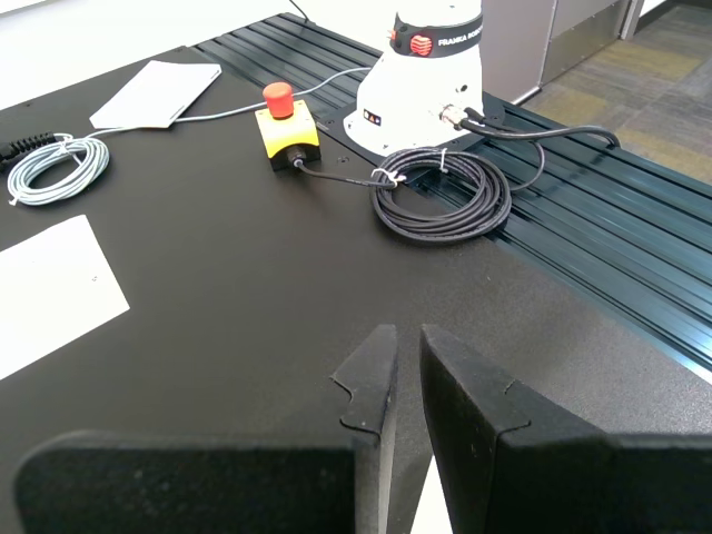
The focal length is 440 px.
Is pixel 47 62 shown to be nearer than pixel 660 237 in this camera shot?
No

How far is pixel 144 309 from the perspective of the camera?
1.516 ft

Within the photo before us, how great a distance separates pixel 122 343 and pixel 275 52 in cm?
70.7

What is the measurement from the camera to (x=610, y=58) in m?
2.272

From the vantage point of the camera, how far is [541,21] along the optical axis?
73.62 inches

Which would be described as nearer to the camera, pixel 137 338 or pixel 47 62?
pixel 137 338

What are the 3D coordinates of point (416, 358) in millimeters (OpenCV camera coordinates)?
(45, 82, 392)

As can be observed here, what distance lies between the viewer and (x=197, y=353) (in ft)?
1.374

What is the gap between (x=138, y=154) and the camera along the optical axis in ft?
2.224

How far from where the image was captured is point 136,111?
0.764m

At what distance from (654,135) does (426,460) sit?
1.977 m

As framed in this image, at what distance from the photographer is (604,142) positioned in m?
0.586

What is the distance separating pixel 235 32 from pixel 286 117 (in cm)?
58.6

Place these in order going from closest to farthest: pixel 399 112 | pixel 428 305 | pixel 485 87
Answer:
1. pixel 428 305
2. pixel 399 112
3. pixel 485 87

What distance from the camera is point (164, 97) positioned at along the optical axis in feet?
2.595

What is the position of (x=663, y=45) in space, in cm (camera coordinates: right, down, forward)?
(159.6, -120.1, 231.3)

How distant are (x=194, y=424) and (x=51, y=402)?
14.7 centimetres

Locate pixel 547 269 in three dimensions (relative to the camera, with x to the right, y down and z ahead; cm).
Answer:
(18.8, 0.2, 45.1)

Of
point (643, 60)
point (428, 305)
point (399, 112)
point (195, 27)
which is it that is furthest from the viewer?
point (643, 60)

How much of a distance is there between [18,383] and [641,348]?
22.75 inches

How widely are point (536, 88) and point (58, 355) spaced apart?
225.5 centimetres

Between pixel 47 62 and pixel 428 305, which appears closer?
pixel 428 305

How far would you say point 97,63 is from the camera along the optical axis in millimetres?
909
